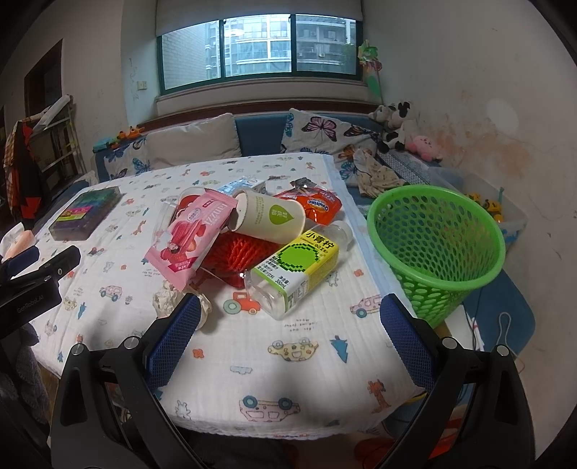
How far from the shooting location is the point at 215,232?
242 mm

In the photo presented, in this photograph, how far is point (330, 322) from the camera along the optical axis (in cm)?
23.1

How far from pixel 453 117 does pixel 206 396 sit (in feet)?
4.540

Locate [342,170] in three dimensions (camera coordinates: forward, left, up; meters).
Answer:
(1.172, -0.287, 0.347)

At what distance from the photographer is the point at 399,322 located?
0.086 m

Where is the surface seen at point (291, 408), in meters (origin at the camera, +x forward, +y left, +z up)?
(0.157, -0.001, -0.160)

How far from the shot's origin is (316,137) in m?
1.211

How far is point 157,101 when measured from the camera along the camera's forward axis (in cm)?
160.5

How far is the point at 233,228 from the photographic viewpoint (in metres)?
0.258

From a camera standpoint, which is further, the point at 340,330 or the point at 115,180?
the point at 115,180

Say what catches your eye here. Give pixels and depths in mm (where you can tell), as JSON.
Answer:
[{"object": "green mesh basket", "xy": [438, 249]}, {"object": "pink wafer packet", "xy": [191, 238], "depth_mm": 236}, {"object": "paper cup", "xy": [269, 217], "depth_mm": 261}, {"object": "yellow-green label", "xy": [298, 267], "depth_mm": 240}, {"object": "orange Ovaltine packet", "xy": [319, 206], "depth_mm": 335}]

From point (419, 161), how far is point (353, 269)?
102.4 centimetres

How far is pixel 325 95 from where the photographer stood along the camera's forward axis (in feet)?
5.757

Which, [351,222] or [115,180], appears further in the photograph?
[115,180]

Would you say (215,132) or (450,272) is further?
(215,132)

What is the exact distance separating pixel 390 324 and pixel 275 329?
159mm

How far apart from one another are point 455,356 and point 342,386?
6.17 inches

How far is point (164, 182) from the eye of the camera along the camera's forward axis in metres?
0.568
